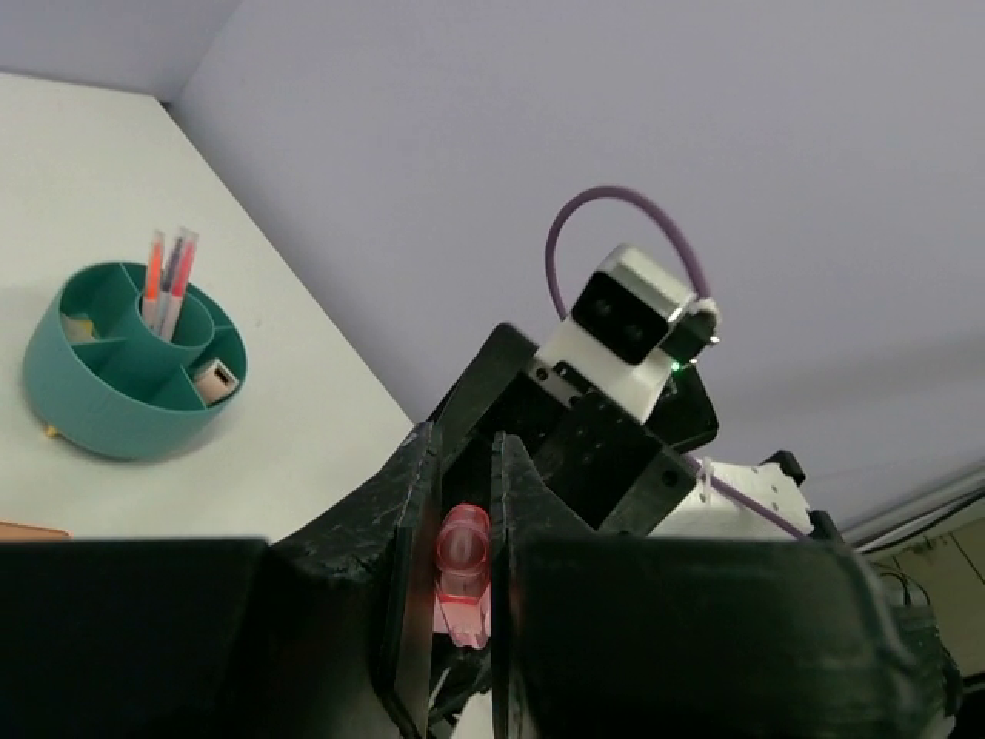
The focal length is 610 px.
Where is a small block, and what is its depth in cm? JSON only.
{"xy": [219, 379], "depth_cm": 51.2}
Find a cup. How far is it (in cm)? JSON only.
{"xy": [93, 408], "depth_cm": 43.2}
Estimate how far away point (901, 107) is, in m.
0.59
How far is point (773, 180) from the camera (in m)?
0.64
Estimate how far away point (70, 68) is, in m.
0.71
